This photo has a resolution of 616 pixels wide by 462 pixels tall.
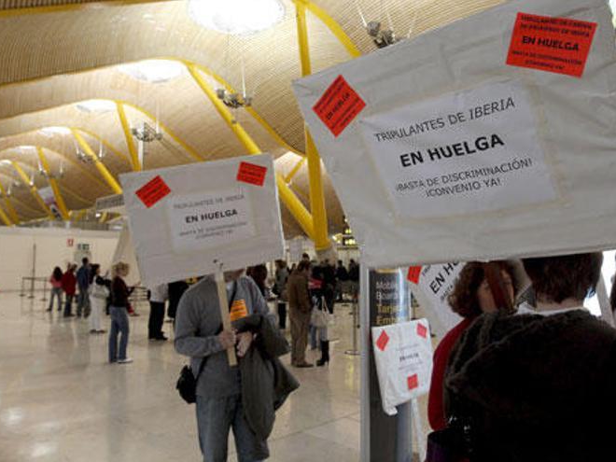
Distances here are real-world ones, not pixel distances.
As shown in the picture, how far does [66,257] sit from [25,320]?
16.7 meters

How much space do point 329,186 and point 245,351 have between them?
38.3 meters

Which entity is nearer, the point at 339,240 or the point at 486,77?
the point at 486,77

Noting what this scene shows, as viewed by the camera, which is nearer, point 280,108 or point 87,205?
point 280,108

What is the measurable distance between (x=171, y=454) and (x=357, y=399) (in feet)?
8.28

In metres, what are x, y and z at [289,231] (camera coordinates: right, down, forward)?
(-1.61, 0.00, 46.85)

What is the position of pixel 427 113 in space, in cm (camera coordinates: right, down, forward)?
(35, -34, 149)

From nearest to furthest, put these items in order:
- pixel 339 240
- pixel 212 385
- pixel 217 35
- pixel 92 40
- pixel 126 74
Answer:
pixel 212 385 → pixel 92 40 → pixel 217 35 → pixel 126 74 → pixel 339 240

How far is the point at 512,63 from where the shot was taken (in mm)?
1334

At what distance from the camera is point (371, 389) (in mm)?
3661

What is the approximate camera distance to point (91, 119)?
97.0 feet

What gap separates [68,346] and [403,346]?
27.4 feet

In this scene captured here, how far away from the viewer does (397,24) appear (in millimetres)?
13942

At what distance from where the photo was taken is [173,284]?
10390 millimetres

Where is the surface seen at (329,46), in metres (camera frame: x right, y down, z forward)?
(0.69, -6.02, 16.95)

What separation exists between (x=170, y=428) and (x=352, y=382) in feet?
9.32

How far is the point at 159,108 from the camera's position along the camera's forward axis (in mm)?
24784

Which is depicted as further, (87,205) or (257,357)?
(87,205)

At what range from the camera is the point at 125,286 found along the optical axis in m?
8.71

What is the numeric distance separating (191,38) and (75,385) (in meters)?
14.0

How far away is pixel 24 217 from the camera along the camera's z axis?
57711mm

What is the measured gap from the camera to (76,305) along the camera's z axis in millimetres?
18795

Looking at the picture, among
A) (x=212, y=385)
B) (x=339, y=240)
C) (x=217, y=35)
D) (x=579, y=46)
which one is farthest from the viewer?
(x=339, y=240)
